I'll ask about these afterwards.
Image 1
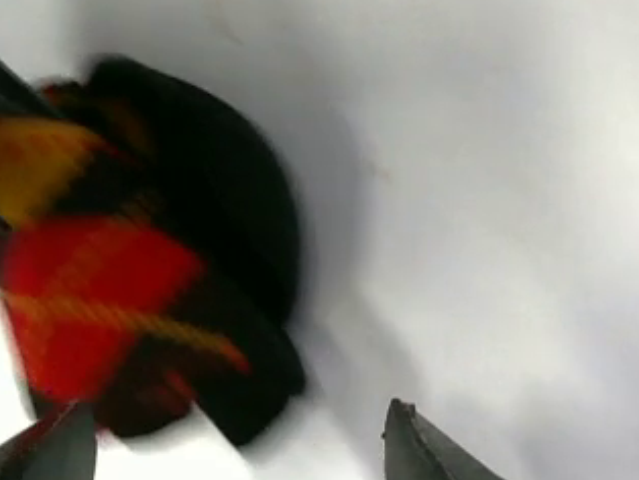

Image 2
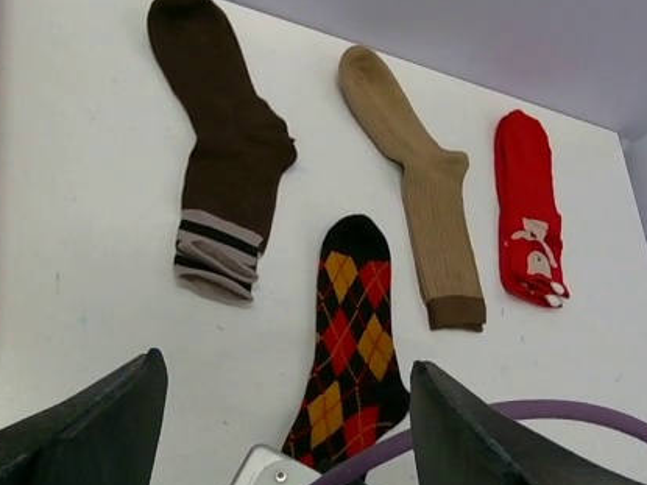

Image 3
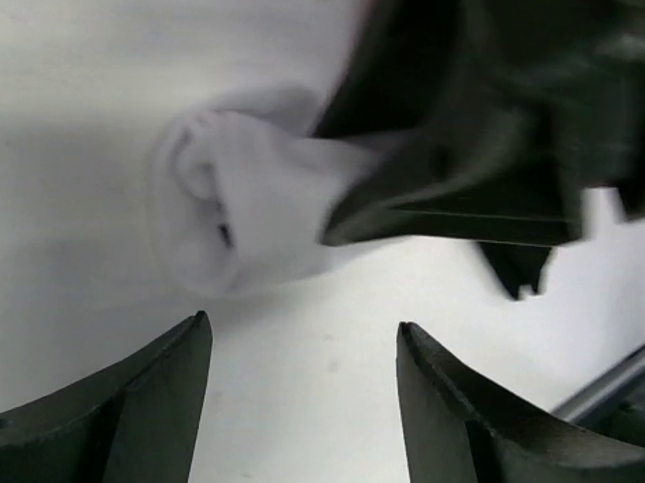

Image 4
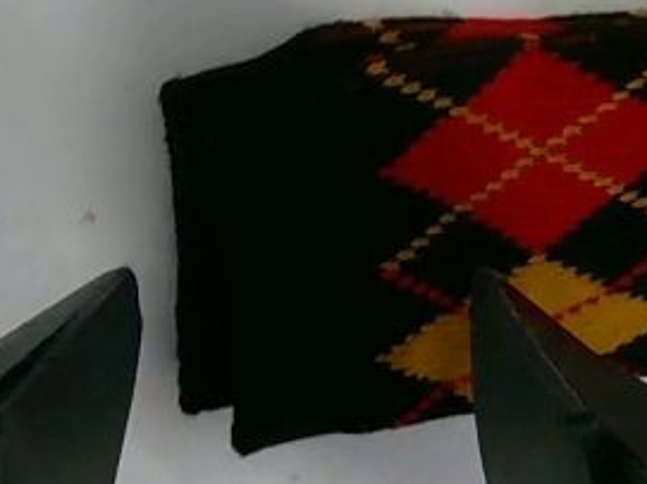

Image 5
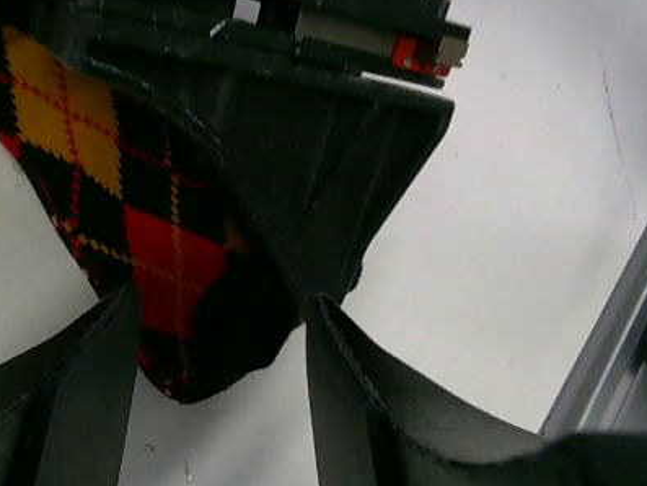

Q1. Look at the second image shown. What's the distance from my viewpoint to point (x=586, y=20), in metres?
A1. 0.693

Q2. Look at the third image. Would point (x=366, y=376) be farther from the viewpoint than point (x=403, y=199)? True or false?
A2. True

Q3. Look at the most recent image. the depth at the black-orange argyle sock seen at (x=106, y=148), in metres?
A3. 0.193

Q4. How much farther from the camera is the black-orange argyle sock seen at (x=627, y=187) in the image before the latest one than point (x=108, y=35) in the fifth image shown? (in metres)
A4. 0.050

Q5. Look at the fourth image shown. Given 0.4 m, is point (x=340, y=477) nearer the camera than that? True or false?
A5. True

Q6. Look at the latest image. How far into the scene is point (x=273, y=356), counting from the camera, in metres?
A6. 0.209

